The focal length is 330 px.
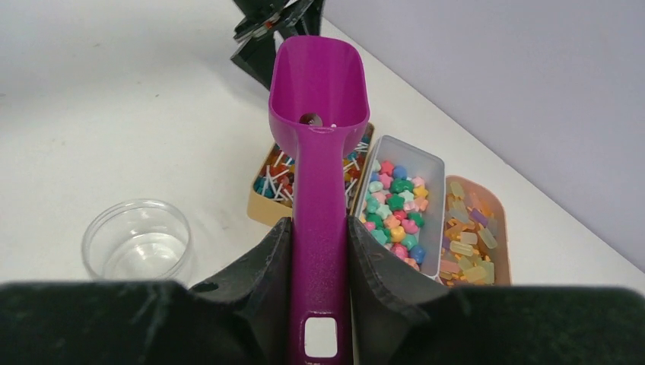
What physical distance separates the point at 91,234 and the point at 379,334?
13.60 inches

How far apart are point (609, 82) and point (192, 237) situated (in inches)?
22.72

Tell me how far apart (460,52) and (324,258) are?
563mm

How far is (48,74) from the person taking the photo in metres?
0.423

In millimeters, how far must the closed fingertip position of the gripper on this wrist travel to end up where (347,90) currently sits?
88

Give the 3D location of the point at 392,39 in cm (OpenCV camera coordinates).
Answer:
(13.4, -28.5, 63.9)

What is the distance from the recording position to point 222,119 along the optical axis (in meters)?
0.461

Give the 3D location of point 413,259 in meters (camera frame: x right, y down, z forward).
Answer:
(0.106, 0.087, 0.386)

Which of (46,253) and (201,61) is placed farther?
(201,61)

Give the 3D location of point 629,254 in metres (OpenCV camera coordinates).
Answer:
(0.496, 0.112, 0.527)

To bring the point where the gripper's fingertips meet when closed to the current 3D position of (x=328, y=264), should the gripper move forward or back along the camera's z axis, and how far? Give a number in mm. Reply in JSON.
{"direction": "back", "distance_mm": 31}

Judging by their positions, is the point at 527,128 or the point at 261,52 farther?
the point at 527,128

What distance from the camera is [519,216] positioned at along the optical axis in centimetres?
51.8

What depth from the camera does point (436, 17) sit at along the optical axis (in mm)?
563

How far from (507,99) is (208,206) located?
19.75 inches

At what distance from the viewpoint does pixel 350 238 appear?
0.392 feet

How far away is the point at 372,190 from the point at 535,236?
0.277 meters

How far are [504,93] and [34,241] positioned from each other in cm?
65.4

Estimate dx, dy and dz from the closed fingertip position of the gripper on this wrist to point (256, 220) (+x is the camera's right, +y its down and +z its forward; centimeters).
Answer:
(-7.5, 2.2, 22.7)

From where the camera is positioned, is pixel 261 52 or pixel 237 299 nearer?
pixel 237 299

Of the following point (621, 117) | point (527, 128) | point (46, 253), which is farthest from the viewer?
point (527, 128)

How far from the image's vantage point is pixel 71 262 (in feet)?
0.988

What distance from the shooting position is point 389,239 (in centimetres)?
39.9

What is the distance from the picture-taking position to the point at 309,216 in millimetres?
129

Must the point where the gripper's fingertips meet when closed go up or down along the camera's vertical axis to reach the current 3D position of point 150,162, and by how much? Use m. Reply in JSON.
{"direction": "up", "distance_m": 0.045}

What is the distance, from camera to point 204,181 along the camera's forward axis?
0.394 m

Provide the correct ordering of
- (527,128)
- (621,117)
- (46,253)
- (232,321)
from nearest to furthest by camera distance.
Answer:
(232,321)
(46,253)
(621,117)
(527,128)
